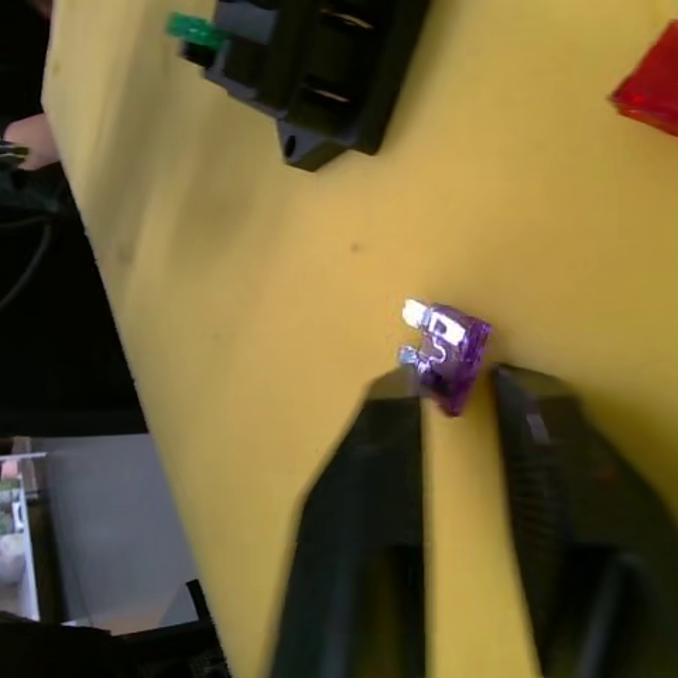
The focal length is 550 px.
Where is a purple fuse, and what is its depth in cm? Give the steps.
Position in the image: (448, 351)
Edges: (426, 391), (450, 308)
Apparent span = √((450 - 426)² + (391 - 308)²) = 86 px
Actual span ≈ 1.6 cm
Depth = focal length × actual span / apparent span = 550 × 1.6 / 86 = 10.2 cm
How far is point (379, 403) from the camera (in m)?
0.083
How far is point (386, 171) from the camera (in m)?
0.125
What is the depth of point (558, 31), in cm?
9.3
